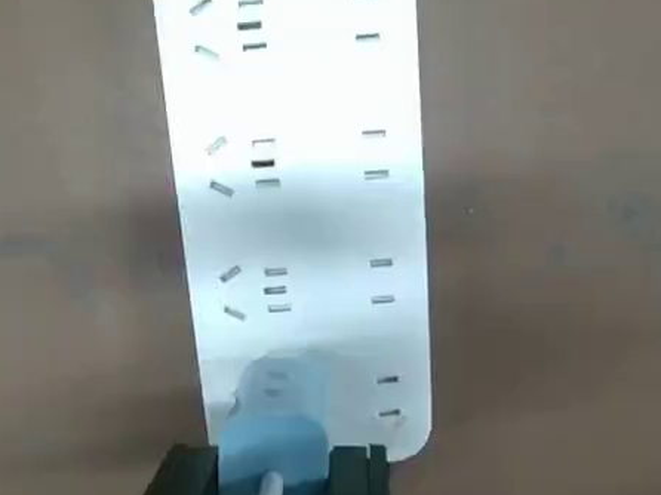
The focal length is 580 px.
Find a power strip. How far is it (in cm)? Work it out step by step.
Pixel: (288, 40)
Endpoints: (178, 200), (422, 190)
Size in the image = √((422 - 178)² + (200 - 190)²) = 244 px
True size ≈ 7.9 cm
Distance = focal length · true size / size in the image = 580 · 7.9 / 244 = 18.8 cm
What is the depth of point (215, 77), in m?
0.177
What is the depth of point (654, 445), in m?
0.236
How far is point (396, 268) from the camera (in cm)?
19.0
